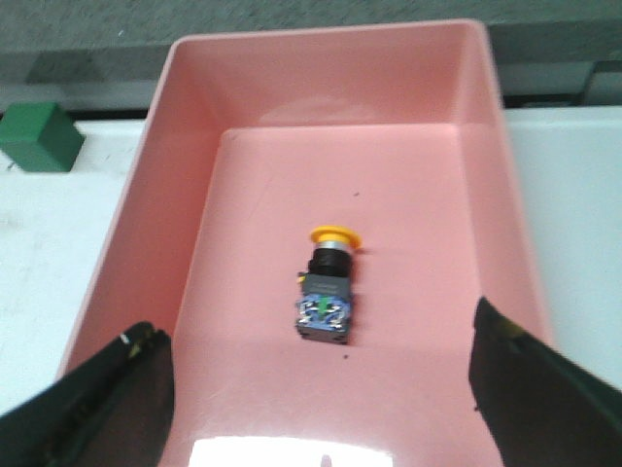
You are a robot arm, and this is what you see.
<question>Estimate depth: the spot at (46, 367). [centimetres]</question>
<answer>Roughly 35.4 centimetres.</answer>
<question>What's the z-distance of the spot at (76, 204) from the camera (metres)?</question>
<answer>Roughly 0.432 metres.</answer>
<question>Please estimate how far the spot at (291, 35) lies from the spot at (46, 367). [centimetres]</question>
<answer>Roughly 30.3 centimetres.</answer>
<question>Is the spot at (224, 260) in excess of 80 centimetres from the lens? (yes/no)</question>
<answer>No.</answer>
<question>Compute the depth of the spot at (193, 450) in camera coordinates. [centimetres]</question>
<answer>Roughly 30.0 centimetres.</answer>
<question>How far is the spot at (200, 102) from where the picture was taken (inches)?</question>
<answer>Roughly 15.8 inches.</answer>
